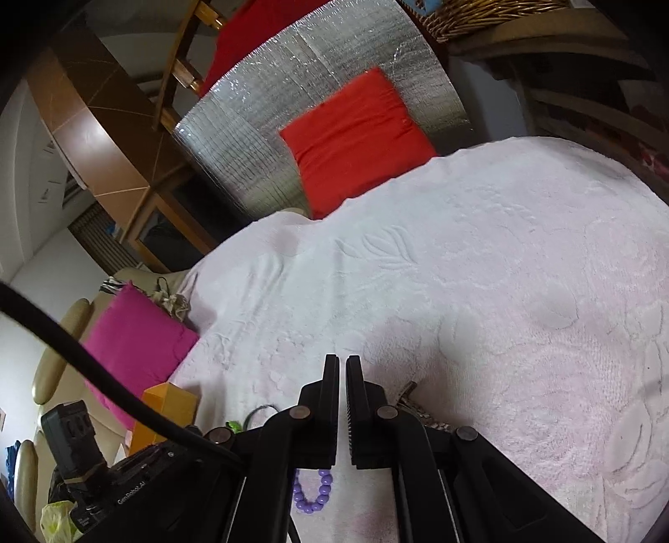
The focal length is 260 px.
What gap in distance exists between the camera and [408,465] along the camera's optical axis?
5.0 centimetres

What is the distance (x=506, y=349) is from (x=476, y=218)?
0.187 metres

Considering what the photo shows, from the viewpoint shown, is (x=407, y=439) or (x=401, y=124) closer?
(x=407, y=439)

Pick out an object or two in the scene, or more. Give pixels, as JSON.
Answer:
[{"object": "link bracelet", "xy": [418, 407]}]

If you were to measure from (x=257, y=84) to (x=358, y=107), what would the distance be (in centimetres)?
37.5

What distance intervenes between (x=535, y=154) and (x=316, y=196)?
0.581 meters

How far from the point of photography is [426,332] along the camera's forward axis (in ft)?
0.746

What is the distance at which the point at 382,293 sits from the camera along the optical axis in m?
0.298

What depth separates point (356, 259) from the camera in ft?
1.261

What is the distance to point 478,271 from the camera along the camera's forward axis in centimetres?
23.6

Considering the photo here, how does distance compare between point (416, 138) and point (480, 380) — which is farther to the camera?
point (416, 138)

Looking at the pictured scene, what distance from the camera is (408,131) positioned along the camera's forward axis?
1.875 feet

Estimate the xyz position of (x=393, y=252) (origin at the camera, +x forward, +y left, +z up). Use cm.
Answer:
(33.9, -7.5, 5.6)

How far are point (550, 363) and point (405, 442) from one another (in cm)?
16.5

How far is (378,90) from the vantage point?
57.7cm

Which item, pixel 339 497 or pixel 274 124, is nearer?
pixel 339 497

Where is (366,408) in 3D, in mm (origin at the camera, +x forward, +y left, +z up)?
(81, -10, -39)

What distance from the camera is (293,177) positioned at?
914mm
